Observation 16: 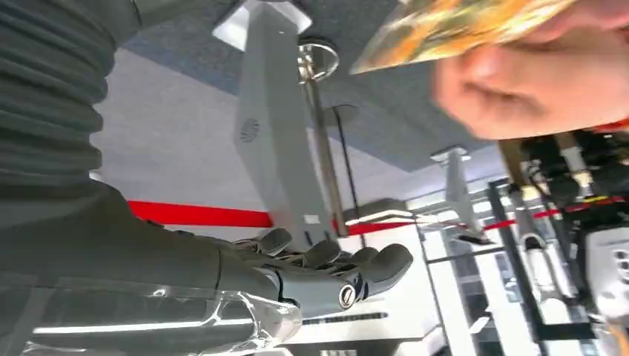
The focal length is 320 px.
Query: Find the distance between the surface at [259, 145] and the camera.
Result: Estimated at 107 cm.
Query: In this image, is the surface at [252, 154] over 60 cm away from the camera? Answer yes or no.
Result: Yes.
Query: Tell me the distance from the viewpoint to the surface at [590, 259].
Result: It's about 139 cm away.
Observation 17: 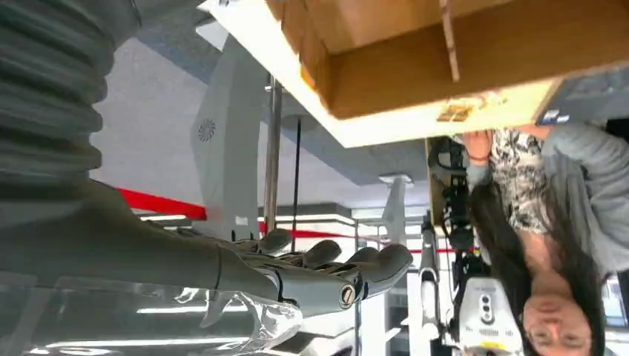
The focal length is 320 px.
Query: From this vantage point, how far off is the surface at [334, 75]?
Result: About 27 cm.
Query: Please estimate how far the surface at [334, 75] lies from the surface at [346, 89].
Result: roughly 2 cm
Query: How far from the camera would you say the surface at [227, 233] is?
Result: It's about 112 cm away.
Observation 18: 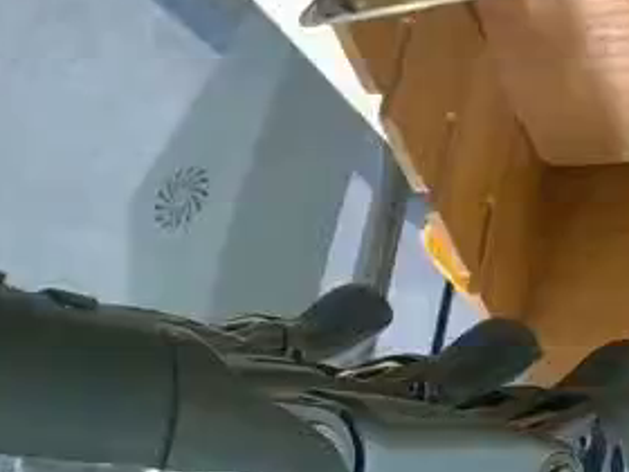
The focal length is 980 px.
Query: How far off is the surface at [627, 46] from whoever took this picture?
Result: Looks like 21 cm.
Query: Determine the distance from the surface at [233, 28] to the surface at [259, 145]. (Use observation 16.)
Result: Approximately 56 cm.
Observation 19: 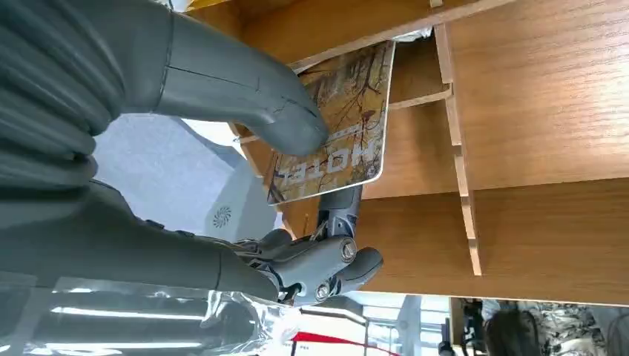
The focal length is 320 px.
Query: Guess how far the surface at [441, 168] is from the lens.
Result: Roughly 20 cm.
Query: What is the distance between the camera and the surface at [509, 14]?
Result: Its depth is about 13 cm.
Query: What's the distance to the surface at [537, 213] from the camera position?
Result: Approximately 18 cm.
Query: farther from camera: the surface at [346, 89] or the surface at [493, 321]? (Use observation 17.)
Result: Farther: the surface at [493, 321]
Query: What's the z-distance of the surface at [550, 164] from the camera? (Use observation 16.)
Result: Close to 155 cm.
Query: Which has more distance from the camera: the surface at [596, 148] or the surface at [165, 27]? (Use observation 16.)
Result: That would be the surface at [596, 148].
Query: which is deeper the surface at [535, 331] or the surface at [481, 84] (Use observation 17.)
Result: My answer is the surface at [535, 331].
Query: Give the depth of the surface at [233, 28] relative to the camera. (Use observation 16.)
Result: It's roughly 129 cm from the lens.
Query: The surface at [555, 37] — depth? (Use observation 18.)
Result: About 22 cm.
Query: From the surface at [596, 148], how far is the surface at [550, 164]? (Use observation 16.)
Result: Close to 18 cm.
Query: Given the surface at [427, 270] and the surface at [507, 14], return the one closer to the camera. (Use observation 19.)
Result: The surface at [507, 14] is nearer.
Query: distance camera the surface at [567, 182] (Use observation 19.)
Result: Somewhere near 18 cm.
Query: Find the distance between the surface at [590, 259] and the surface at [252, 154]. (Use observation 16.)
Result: approx 151 cm
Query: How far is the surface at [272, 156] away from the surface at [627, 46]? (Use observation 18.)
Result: It's about 107 cm.
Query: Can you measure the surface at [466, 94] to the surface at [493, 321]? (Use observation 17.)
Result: Somewhere around 178 cm.
